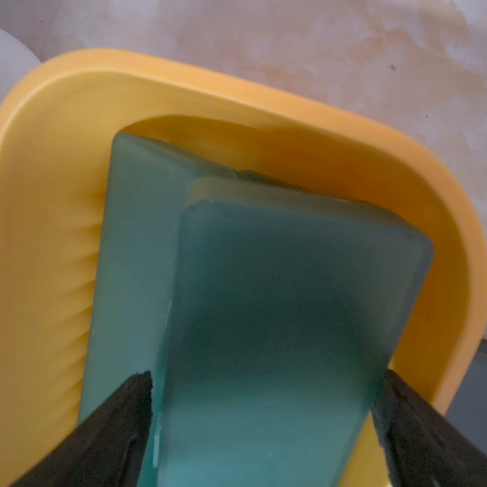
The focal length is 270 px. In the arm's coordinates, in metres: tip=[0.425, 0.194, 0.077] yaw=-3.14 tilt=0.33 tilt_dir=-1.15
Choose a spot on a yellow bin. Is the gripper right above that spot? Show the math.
Yellow bin: pixel (98, 92)
Going straight down, the gripper lands at: (275, 313)
Error right in the image ≈ -0.056 m
Error up in the image ≈ 0.095 m
Image right, in the arm's axes = (cos(yaw), sin(yaw)) = (cos(-3.14), sin(-3.14)) = (-1.000, -0.002)
Image up, in the arm's axes = (-sin(yaw), cos(yaw)) = (0.002, -1.000)
Move = error right * image right + error up * image up = -0.056 * (-1.000, -0.002) + 0.095 * (0.002, -1.000) = (0.056, -0.095) m
Target = tip + move = (0.425, 0.194) + (0.056, -0.095) = (0.481, 0.099) m
Length of the move = sqrt(0.056^2 + (-0.095)^2) = 0.110 m
Lined up (within 0.02 m)? 0.110 >= 0.02, so no
